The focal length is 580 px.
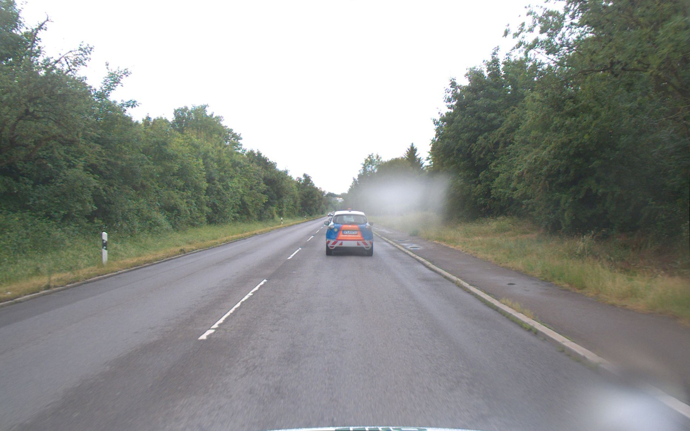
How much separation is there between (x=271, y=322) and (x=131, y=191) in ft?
76.8

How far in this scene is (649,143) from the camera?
20904 mm

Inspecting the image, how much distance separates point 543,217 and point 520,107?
11007 millimetres

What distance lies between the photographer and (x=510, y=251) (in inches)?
766

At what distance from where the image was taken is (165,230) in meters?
32.4

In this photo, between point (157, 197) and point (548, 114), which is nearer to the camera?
point (548, 114)

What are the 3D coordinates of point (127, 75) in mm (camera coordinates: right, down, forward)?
(-9870, -5737, 25666)

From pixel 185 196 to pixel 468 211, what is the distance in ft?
62.9

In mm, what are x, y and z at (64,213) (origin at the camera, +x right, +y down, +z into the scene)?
(-10311, 56, 20916)

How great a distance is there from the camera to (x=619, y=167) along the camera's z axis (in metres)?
19.9

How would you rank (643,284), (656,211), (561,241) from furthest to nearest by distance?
(561,241)
(656,211)
(643,284)

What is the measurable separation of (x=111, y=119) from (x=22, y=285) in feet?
47.5

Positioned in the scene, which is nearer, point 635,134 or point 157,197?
point 635,134

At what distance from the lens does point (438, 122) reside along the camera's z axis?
121 feet

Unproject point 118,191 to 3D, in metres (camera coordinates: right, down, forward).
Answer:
(-10.73, -0.90, 26.81)

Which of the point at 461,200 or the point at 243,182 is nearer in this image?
the point at 461,200

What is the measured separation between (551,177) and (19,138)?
18.7m

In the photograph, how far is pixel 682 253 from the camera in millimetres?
16724

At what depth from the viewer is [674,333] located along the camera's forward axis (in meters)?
7.11

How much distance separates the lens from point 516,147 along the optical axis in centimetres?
2877

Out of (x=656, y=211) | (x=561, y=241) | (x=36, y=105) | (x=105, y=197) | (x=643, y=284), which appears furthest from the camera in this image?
(x=105, y=197)

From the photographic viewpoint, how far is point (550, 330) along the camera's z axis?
7.37 meters

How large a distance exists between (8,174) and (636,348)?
75.2 ft
